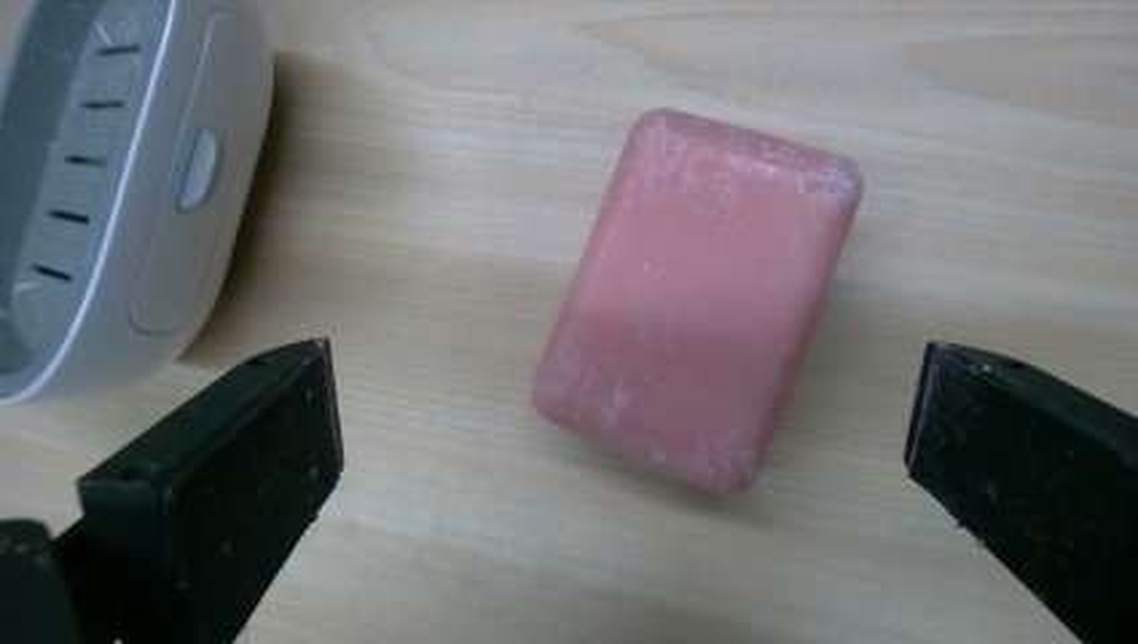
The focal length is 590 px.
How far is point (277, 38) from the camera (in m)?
0.19
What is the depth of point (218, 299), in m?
0.18
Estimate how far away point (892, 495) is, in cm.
13.6
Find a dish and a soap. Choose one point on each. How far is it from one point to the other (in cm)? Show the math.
Dish: at (108, 189), depth ~ 12.9 cm
Soap: at (699, 293), depth ~ 12.2 cm
Offset in the image plane ~ 13.2 cm
Depth offset = 12.9 - 12.2 = 0.7 cm
Distance = sqrt(offset in the image plane**2 + depth offset**2) = sqrt(13.2**2 + 0.7**2) = 13.2 cm
